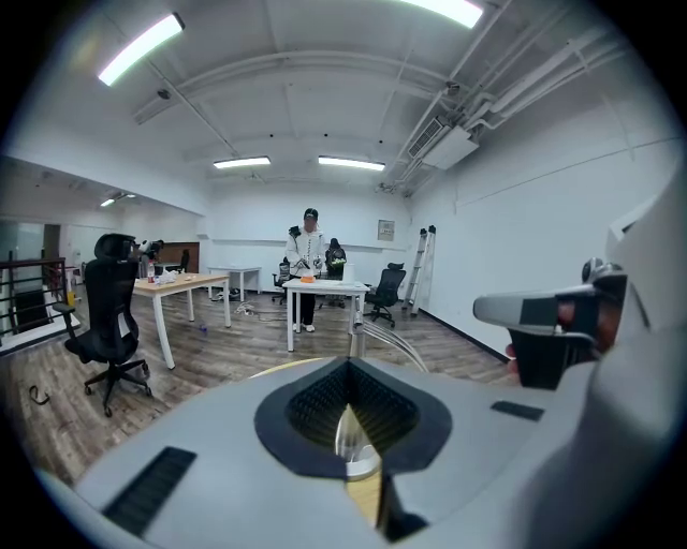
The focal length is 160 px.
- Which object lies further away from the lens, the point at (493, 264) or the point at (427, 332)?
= point at (427, 332)
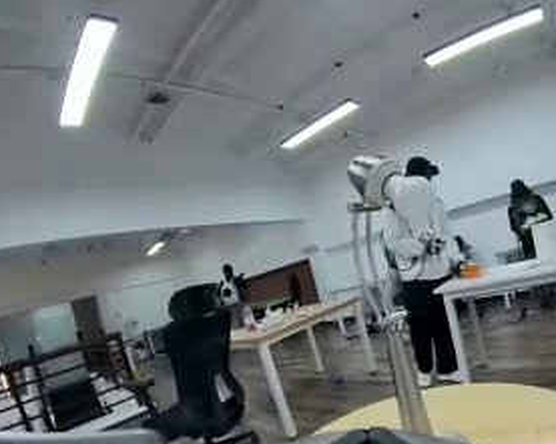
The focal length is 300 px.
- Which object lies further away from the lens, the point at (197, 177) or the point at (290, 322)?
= point at (197, 177)
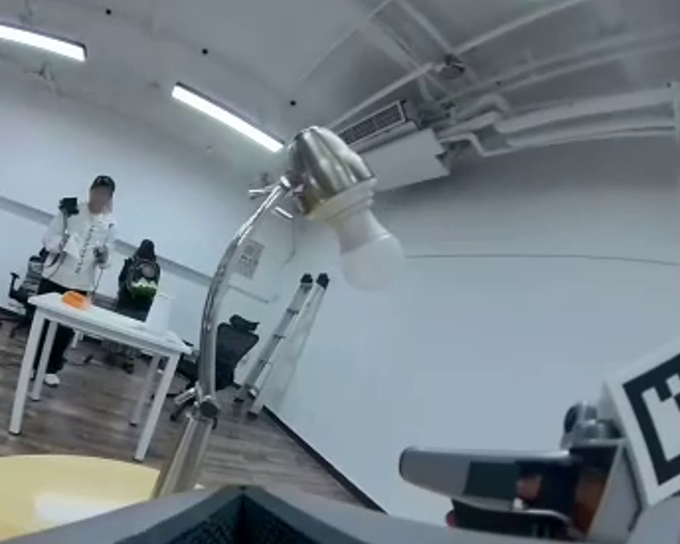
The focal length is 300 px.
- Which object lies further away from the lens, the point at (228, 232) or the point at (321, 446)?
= point at (228, 232)
